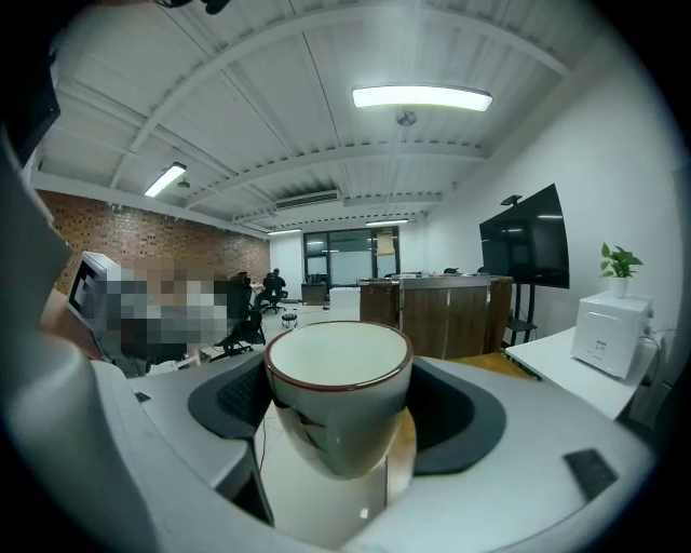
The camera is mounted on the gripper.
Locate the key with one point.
I don't see the key anywhere in the frame.
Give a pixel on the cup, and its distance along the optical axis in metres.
column 337, row 403, 0.06 meters
